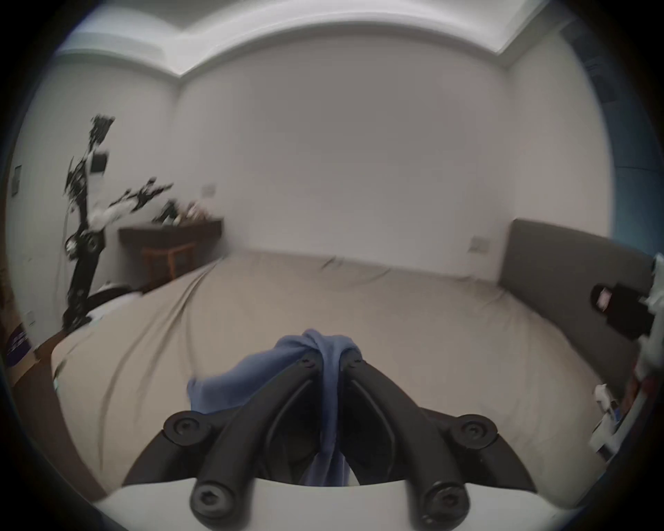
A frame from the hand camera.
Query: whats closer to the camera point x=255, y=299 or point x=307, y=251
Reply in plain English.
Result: Closer: point x=255, y=299
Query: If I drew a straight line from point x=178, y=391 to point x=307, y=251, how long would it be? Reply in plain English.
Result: It's about 118.8 cm.
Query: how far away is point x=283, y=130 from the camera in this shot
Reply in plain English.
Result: I'd estimate 118.0 cm.
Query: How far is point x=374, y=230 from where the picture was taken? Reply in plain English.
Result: 126.4 cm.
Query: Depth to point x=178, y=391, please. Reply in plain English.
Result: Depth: 28.8 cm.
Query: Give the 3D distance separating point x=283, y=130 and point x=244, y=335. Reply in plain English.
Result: Straight line: 136.6 cm.
